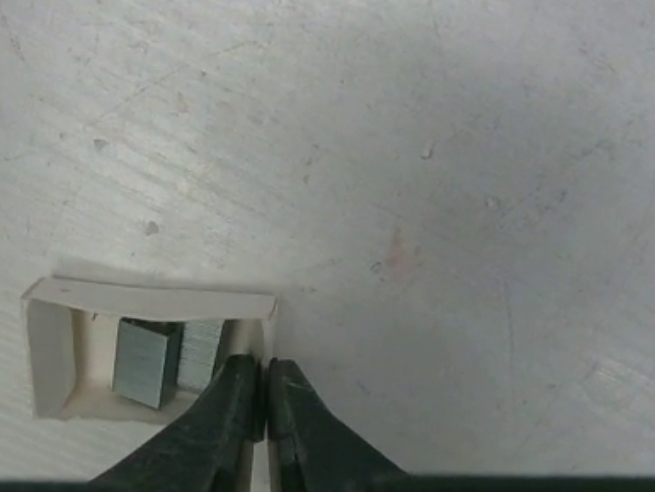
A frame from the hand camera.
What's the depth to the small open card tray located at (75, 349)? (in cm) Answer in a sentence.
The small open card tray located at (75, 349) has a depth from the camera of 14.8 cm.
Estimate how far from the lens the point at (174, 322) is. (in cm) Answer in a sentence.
Relative to the camera, the point at (174, 322) sits at a depth of 14.4 cm.
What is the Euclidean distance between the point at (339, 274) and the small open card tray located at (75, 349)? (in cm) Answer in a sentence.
The estimated distance from the small open card tray located at (75, 349) to the point at (339, 274) is 6.3 cm.
